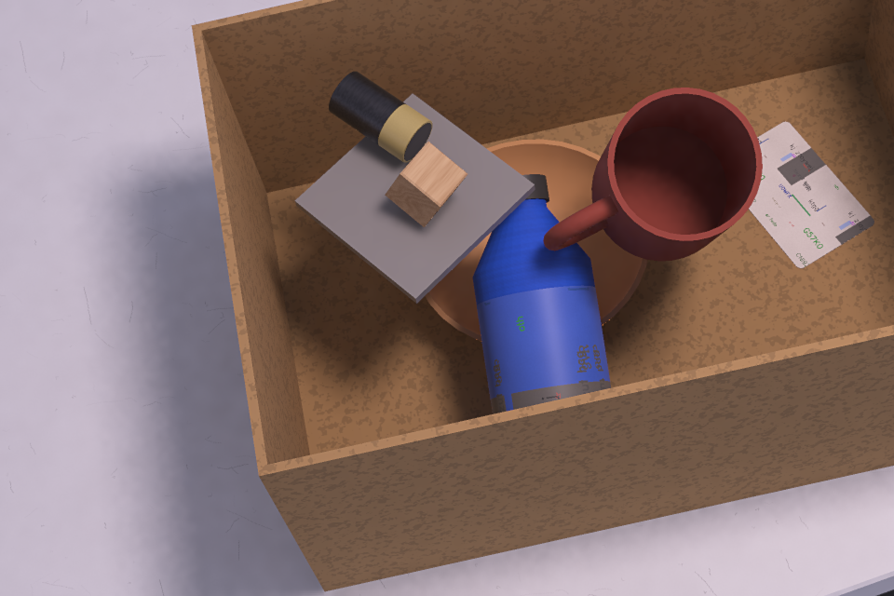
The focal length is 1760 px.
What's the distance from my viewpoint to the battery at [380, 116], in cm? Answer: roughly 91.3 centimetres
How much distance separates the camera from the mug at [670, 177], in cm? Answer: roughly 93.8 centimetres
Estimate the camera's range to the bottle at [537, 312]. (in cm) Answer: roughly 90.0 centimetres
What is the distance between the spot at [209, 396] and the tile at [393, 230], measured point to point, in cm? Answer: roughly 17.5 centimetres
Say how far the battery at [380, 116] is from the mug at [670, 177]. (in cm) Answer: roughly 15.8 centimetres
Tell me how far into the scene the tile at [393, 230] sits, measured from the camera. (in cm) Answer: roughly 91.2 centimetres
